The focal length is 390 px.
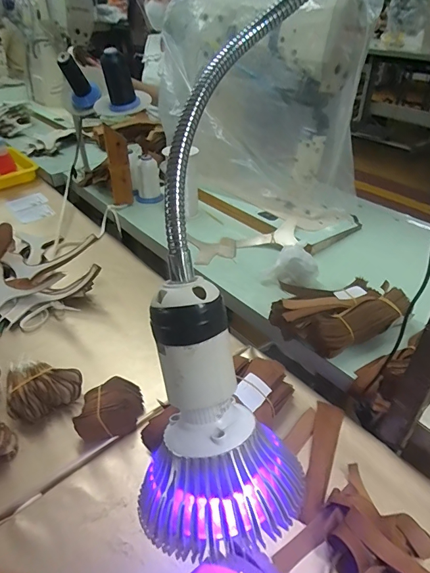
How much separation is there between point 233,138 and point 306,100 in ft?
0.590

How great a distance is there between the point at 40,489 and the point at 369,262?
0.826 meters

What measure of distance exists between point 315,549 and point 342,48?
789 millimetres

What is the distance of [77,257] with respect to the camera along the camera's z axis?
2.526 feet

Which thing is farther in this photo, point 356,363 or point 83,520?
point 356,363

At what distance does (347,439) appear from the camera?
0.507 meters

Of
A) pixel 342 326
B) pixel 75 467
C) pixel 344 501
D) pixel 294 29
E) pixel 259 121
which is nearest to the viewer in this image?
pixel 344 501

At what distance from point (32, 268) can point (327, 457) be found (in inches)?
23.13

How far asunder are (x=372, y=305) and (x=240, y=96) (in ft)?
1.740

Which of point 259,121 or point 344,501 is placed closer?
point 344,501

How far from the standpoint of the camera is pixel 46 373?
0.546 metres

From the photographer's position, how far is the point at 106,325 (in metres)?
0.692

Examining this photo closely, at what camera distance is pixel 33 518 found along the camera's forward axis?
0.438 meters

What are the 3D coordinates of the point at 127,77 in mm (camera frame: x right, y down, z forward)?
(-177, -425, 793)

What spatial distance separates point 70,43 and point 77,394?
1.206 meters

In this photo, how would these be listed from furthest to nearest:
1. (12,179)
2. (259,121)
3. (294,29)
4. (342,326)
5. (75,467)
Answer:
(12,179) > (259,121) > (294,29) > (342,326) > (75,467)

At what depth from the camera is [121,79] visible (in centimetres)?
79.9

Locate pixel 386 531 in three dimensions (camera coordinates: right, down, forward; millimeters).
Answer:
(170, 244, 389)

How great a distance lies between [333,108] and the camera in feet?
2.645

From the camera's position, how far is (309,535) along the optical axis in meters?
0.421

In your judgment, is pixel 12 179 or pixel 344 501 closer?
pixel 344 501

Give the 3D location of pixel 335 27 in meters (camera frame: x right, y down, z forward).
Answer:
(0.214, -0.461, 0.694)

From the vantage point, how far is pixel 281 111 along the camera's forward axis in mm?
834
